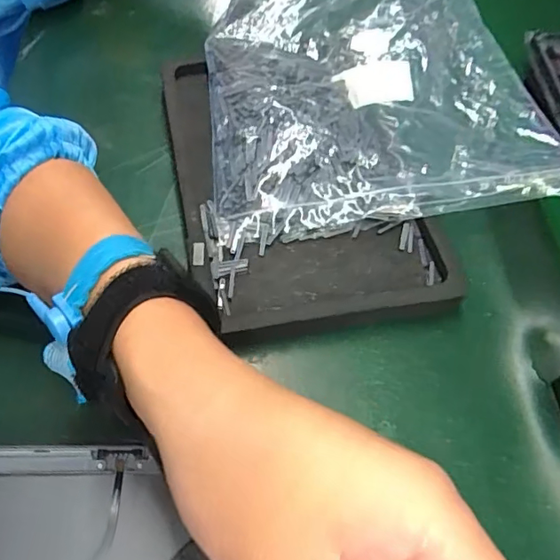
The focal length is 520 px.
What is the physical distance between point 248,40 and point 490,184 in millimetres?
210

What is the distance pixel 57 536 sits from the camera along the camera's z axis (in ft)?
0.740

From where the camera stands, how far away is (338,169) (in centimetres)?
35.1

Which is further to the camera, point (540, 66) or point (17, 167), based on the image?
point (540, 66)

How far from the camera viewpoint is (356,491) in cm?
13.6

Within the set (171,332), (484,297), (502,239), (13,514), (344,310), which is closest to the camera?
(171,332)

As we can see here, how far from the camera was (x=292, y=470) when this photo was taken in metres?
0.137

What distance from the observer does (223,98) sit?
37.7 centimetres

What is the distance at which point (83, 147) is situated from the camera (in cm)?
27.6

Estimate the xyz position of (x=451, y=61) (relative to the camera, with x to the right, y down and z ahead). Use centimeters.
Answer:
(12.0, -16.0, 40.7)

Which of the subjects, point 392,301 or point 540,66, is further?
point 540,66

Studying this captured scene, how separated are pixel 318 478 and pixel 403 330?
19.6 cm

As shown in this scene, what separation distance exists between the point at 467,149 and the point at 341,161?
0.085m

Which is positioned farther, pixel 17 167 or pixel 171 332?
pixel 17 167

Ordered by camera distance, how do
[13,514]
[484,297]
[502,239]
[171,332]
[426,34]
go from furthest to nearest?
[426,34], [502,239], [484,297], [13,514], [171,332]

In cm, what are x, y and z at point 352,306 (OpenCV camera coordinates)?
(3.8, 1.6, 30.3)

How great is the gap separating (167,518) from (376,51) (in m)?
0.361

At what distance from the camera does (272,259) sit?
1.073ft

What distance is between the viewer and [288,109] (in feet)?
1.198

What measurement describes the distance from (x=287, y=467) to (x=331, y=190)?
23.2 cm

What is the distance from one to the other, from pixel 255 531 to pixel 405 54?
0.376m

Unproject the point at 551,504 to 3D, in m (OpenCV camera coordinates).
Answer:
(0.130, 0.112, 0.275)

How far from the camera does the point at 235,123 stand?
14.40 inches
